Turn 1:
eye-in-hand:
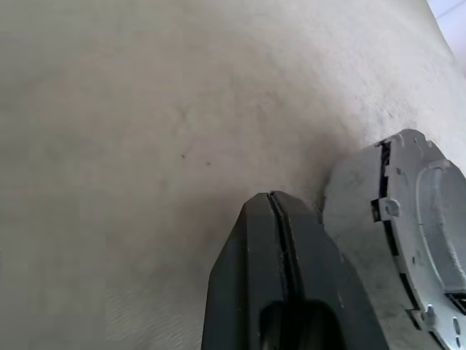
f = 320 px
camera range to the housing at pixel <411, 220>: 10.5 cm.
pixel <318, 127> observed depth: 16.1 cm.
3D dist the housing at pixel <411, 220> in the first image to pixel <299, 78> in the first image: 9.6 cm.
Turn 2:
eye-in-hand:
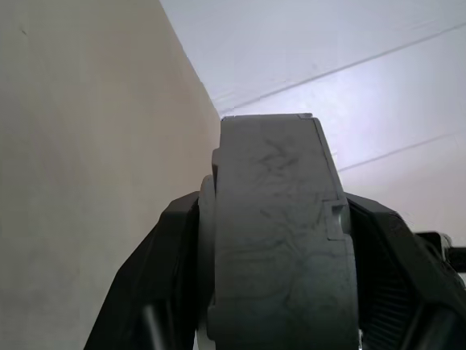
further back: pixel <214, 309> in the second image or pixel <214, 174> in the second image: Pixel <214, 174> in the second image.
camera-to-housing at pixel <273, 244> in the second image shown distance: 6.8 cm.
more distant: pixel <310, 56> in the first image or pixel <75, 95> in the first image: Pixel <310, 56> in the first image.
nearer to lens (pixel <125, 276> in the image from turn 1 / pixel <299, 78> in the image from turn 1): Pixel <125, 276> in the image from turn 1.
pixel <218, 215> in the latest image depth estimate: 7.2 cm.
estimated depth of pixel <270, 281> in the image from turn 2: 6.4 cm.
